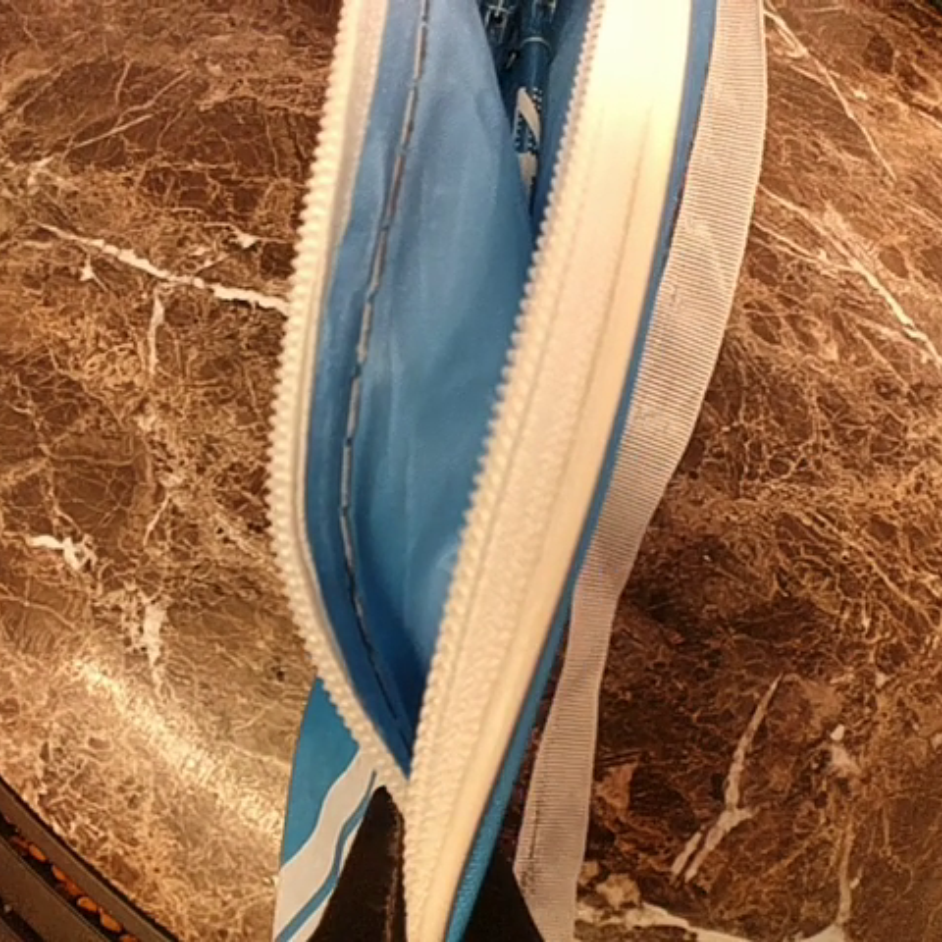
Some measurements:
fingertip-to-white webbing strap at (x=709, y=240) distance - 23.0 centimetres
